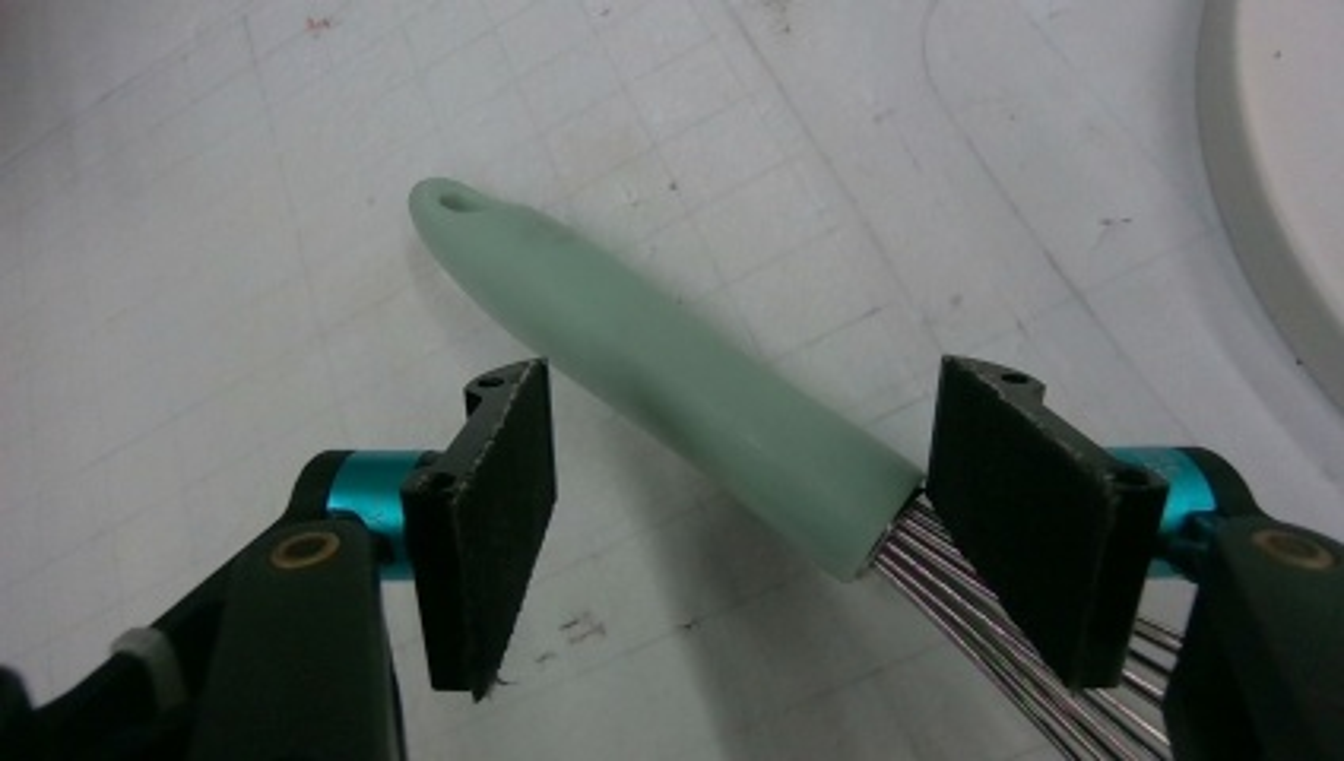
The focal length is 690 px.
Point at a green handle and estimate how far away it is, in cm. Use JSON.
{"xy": [803, 467], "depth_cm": 10.4}
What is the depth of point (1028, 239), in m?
0.13
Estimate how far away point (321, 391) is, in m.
0.17
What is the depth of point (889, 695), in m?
0.12
